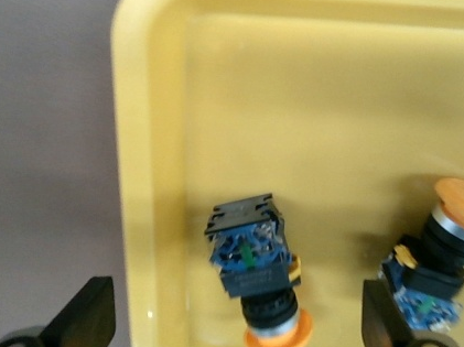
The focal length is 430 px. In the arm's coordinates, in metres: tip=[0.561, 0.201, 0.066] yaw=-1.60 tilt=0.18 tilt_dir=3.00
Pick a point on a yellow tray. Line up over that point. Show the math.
Yellow tray: at (331, 86)
Going straight down, the gripper lands at: (249, 235)
Error right in the picture ≈ 0.039 m
Error up in the picture ≈ 0.067 m
Picture right, in the arm's axes = (cos(yaw), sin(yaw)) = (cos(-1.60), sin(-1.60)) = (-0.029, -1.000)
Picture up, in the arm's axes = (-sin(yaw), cos(yaw)) = (1.000, -0.029)
Move = error right × picture right + error up × picture up = 0.039 × (-0.029, -1.000) + 0.067 × (1.000, -0.029) = (0.066, -0.041) m
Goal = tip + move = (0.561, 0.201) + (0.066, -0.041) = (0.627, 0.160) m
Length of the move = √(0.066² + (-0.041)²) = 0.078 m
Already lined up (within 0.02 m)? 0.078 ≥ 0.02, so no
